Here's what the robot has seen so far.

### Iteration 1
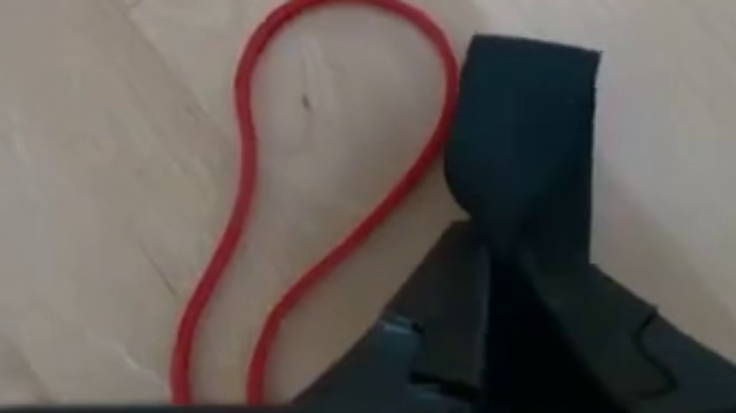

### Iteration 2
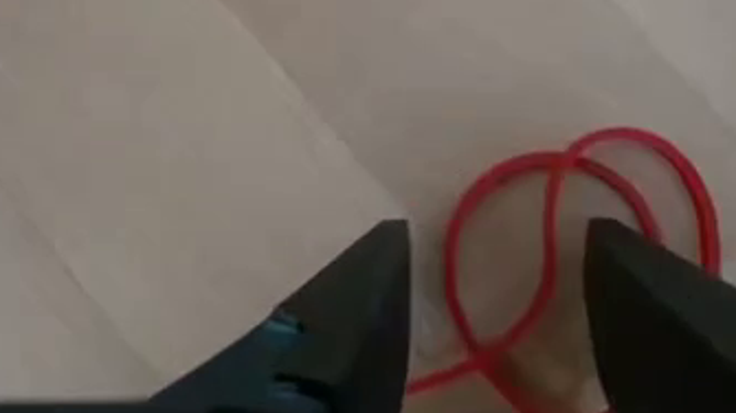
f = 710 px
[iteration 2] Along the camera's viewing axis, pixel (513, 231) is 4.5in out.

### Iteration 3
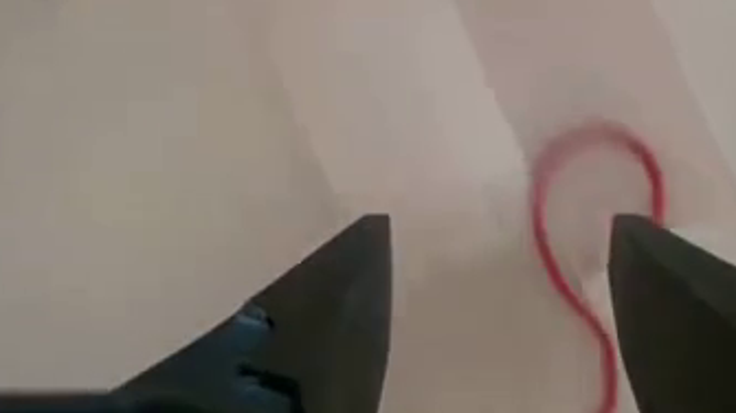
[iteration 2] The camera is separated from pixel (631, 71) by 4.4in.
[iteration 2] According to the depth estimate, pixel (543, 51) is 4.4in from the camera.
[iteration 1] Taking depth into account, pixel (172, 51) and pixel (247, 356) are 2.1in apart.
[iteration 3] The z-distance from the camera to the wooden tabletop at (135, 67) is 7.0in.
